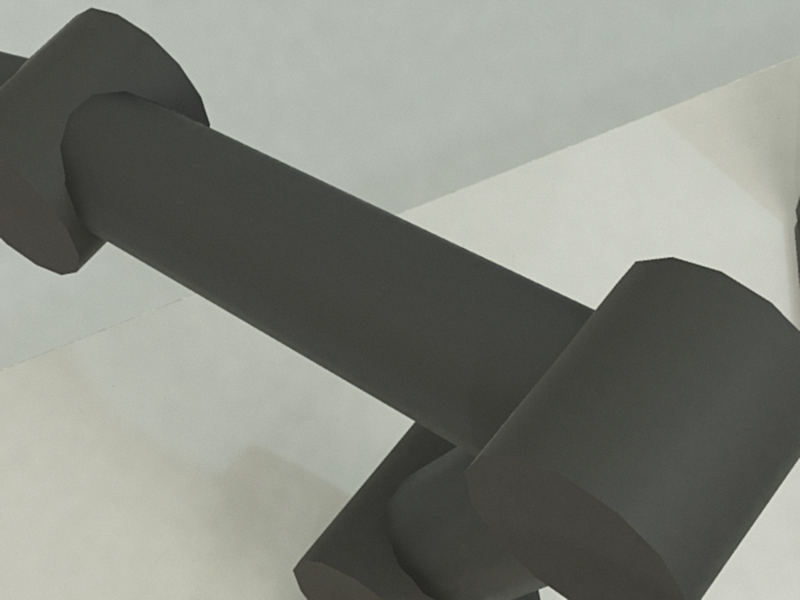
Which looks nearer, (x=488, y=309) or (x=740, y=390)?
(x=740, y=390)

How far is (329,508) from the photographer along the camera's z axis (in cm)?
92.7

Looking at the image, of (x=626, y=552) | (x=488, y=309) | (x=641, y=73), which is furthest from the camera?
(x=641, y=73)

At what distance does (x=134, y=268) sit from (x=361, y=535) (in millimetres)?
1114

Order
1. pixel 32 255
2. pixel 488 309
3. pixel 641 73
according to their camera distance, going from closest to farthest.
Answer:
pixel 488 309 → pixel 32 255 → pixel 641 73

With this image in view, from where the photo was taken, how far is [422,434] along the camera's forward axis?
0.798m

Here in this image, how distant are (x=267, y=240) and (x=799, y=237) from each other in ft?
1.369

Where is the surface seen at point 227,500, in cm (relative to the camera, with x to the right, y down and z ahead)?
(-9.0, 10.4, 92.8)

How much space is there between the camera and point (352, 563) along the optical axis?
2.481 feet

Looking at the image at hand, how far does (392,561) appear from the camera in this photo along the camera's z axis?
2.476 ft

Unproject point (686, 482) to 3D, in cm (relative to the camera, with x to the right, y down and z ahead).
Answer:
(9.0, 5.7, 55.7)

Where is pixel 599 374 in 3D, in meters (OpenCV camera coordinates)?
(0.064, 0.024, 0.575)

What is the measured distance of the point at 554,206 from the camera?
1028 mm

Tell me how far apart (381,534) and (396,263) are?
6.02 inches

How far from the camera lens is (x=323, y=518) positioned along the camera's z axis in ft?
3.033

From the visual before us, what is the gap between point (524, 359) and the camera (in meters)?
0.606

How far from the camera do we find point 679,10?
2.039 meters

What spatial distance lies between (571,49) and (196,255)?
133.3cm

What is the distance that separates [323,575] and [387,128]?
1.208 meters

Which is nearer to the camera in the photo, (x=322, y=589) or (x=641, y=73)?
(x=322, y=589)

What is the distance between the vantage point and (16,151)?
791 mm

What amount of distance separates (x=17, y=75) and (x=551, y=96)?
1205 millimetres
